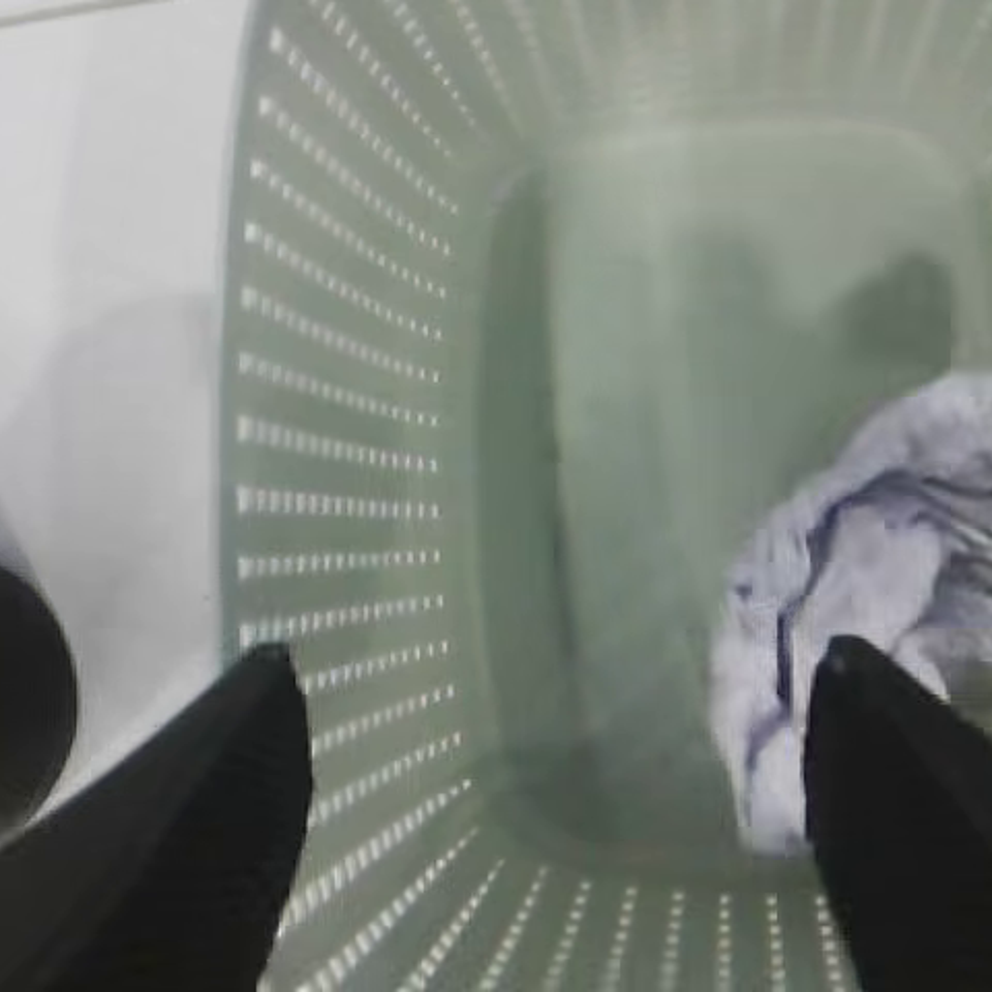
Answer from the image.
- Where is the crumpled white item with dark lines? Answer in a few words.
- Inside the basket
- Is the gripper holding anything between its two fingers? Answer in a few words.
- No, its fingers are open
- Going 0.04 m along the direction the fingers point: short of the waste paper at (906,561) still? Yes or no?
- yes
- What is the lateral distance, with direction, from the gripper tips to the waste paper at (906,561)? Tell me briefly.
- Should be 0.073 m to the right.
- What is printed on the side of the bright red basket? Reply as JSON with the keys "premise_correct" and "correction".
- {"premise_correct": false, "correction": "The basket is pale green, not bright red, and its sides have rows of small holes with no visible print."}
